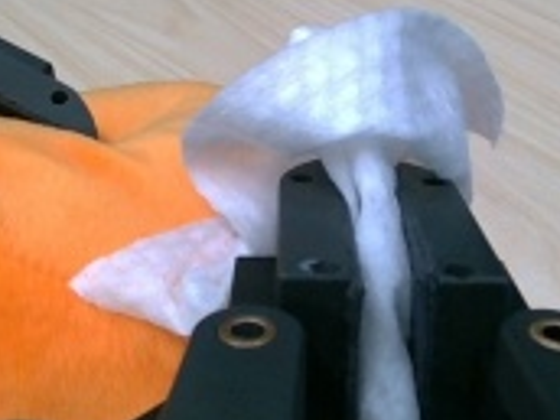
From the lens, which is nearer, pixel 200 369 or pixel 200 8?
pixel 200 369

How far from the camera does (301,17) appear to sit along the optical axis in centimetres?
34.0

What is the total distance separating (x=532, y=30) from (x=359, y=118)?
257mm

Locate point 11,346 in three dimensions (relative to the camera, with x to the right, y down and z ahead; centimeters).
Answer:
(-4.2, 2.2, 11.4)

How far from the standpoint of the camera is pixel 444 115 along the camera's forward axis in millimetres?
98

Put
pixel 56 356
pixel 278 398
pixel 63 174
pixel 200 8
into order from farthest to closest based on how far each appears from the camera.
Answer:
pixel 200 8 → pixel 63 174 → pixel 56 356 → pixel 278 398

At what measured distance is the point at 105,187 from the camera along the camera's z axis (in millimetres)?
118

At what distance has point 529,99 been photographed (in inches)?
11.27

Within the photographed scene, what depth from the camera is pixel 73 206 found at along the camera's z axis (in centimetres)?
11.8

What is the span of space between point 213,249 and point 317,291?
40 mm

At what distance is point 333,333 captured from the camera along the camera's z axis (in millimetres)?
74

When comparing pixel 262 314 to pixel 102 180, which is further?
pixel 102 180

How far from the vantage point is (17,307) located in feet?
0.400

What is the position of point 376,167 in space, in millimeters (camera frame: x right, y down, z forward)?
(13, -6, 96)

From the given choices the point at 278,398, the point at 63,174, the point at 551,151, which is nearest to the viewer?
the point at 278,398

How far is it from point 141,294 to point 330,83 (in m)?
0.042

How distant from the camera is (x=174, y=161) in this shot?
126mm

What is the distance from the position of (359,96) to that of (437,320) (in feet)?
0.118

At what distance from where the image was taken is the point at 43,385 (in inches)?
4.02

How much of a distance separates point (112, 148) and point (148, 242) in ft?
0.085

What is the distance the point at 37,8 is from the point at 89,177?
10.99 inches

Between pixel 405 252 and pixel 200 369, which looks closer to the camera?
pixel 200 369

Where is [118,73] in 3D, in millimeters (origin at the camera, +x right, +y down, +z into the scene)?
(-73, -62, 319)
